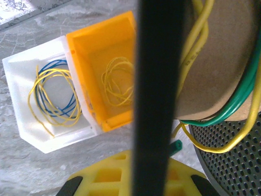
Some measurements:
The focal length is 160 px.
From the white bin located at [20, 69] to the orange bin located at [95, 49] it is 14.1 cm.
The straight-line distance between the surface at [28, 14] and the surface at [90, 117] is 31.0 cm.
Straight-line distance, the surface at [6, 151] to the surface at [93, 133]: 21.1 cm.
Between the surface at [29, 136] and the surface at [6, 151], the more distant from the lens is the surface at [6, 151].
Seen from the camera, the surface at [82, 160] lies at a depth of 32.7 cm.
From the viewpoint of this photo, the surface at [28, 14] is 37.3 cm away.
